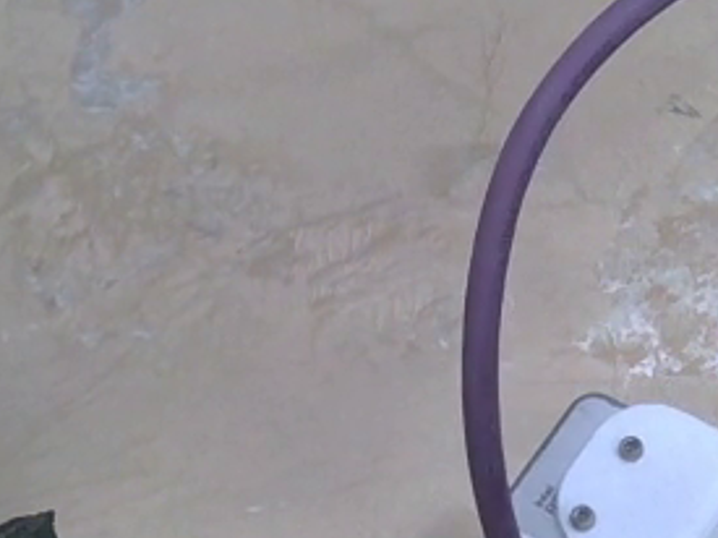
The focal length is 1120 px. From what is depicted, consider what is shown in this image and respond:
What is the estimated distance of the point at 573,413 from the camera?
25.9 centimetres

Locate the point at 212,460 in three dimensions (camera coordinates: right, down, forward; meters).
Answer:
(-0.050, 0.068, 0.393)

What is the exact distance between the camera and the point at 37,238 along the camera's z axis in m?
0.415

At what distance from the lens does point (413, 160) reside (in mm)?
432

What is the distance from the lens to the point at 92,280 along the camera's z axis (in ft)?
1.350

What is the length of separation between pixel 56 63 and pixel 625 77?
0.219 m

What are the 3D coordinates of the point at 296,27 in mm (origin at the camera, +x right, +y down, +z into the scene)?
(-23, -92, 447)

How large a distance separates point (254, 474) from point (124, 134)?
5.36 inches

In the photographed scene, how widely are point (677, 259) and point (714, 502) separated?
203mm

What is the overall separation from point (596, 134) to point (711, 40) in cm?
6.7

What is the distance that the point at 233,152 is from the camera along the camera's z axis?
1.408ft

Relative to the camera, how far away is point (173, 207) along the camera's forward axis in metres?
0.421

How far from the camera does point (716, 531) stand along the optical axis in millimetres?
231

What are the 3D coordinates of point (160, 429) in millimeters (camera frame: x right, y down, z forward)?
(-69, 57, 396)

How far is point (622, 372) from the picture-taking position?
16.13 inches

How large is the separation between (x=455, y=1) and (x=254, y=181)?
0.362 ft

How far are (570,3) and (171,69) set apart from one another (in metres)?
0.160

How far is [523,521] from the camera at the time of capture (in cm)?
24.8
